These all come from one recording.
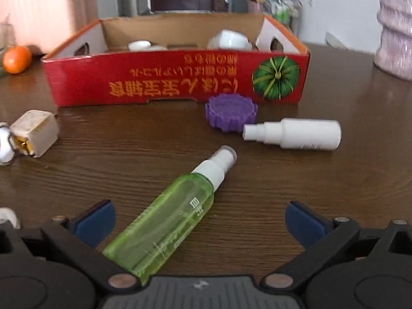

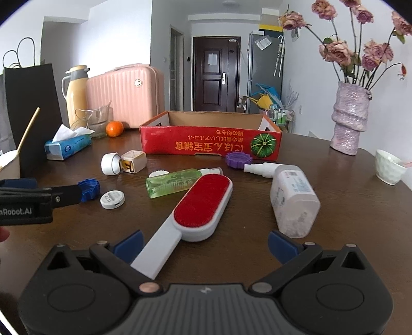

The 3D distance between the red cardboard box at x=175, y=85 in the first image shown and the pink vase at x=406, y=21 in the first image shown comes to 0.460 metres.
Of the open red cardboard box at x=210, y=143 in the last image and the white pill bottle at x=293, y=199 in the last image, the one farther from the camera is the open red cardboard box.
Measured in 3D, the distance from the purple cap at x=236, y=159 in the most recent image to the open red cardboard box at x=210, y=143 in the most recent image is 0.079 metres.
